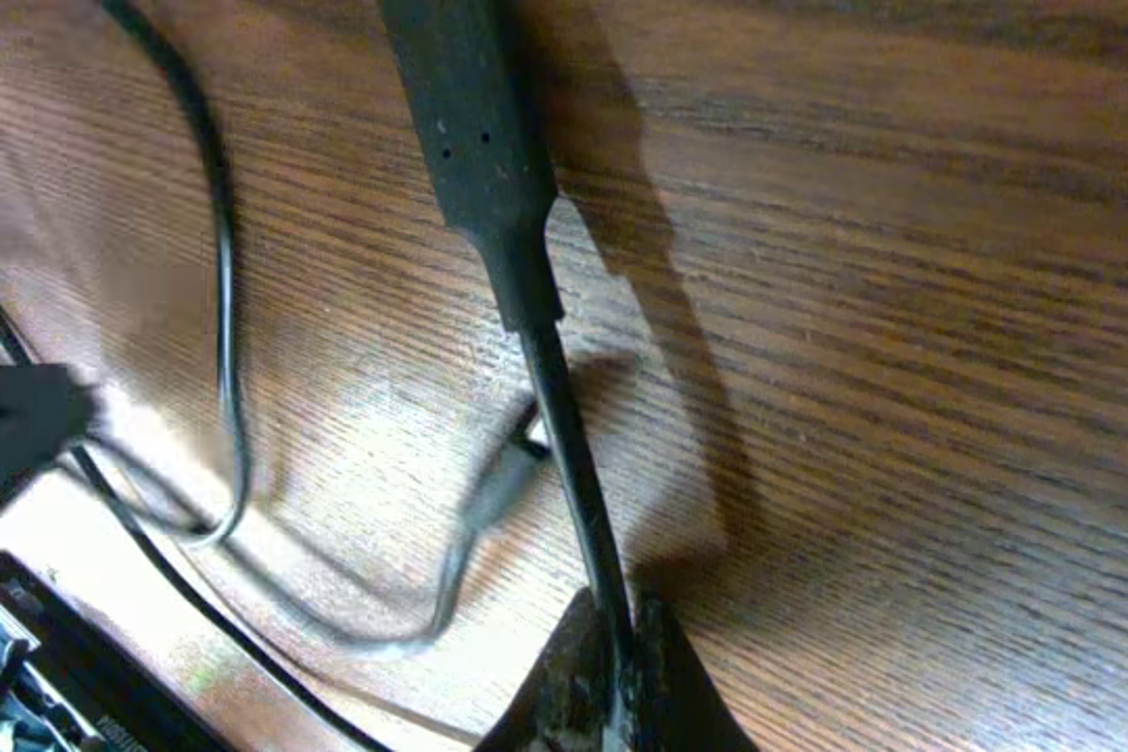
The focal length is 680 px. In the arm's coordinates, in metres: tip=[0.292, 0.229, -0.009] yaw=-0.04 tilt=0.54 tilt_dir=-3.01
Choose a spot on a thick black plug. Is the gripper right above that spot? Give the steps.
Thick black plug: pixel (468, 105)
Where the gripper would land: (641, 604)
Gap right in the image ≈ -0.016 m
Gap up in the image ≈ 0.067 m
Image right, in the arm's axes = (cos(yaw), sin(yaw)) = (cos(-0.04), sin(-0.04)) = (0.999, -0.040)
Image up, in the arm's axes = (-sin(yaw), cos(yaw)) = (0.040, 0.999)
Move = gap right · image right + gap up · image up = -0.016 · (0.999, -0.040) + 0.067 · (0.040, 0.999) = (-0.013, 0.068) m
Goal = tip + move = (0.292, 0.229) + (-0.013, 0.068) = (0.279, 0.297) m
Distance to move = √((-0.013)² + 0.068²) = 0.069 m
Lined up (within 0.02 m)? 0.069 ≥ 0.02, so no
